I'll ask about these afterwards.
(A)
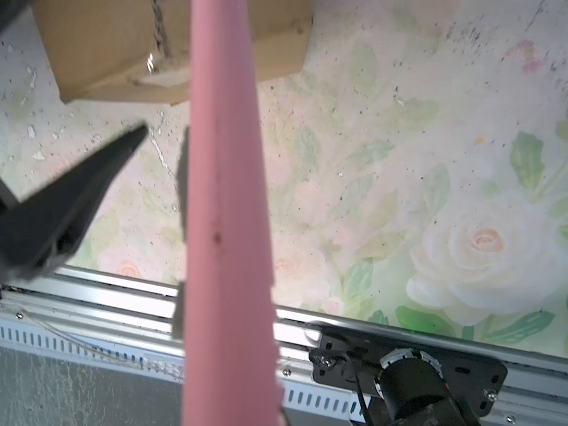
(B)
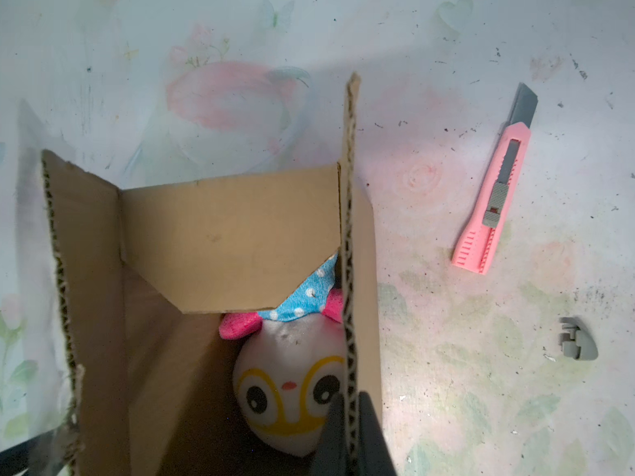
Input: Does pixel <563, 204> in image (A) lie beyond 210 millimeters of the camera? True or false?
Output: True
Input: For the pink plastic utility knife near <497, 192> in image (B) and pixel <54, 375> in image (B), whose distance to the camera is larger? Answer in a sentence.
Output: Between the pink plastic utility knife near <497, 192> in image (B) and pixel <54, 375> in image (B), the one lying at greater depth is pixel <54, 375> in image (B).
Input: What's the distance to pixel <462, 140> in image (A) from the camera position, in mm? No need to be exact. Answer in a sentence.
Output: The range from the camera to pixel <462, 140> in image (A) is 327 millimeters.
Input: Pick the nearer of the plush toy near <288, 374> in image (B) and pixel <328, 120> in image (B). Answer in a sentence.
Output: Between the plush toy near <288, 374> in image (B) and pixel <328, 120> in image (B), the one more in the foreground is the plush toy near <288, 374> in image (B).
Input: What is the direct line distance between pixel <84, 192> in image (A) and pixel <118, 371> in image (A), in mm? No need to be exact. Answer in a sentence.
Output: Pixel <84, 192> in image (A) and pixel <118, 371> in image (A) sit about 371 millimeters from each other.
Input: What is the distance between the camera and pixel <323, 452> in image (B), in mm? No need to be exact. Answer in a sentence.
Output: Pixel <323, 452> in image (B) lies at roughly 67 millimeters from the camera.
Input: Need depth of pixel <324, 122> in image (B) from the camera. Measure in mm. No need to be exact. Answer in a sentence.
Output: The range from the camera to pixel <324, 122> in image (B) is 313 millimeters.
